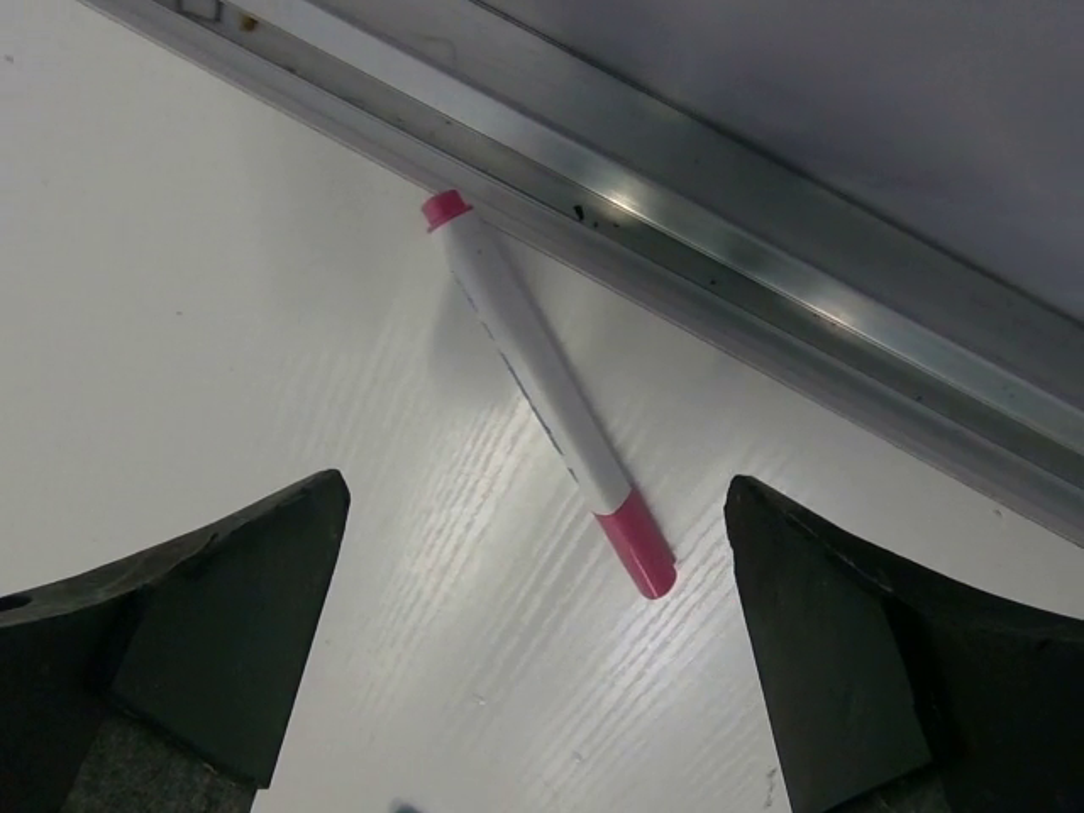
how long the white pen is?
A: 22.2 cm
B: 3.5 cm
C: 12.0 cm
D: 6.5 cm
C
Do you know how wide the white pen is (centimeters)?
1.3 cm.
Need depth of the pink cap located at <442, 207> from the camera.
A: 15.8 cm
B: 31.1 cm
A
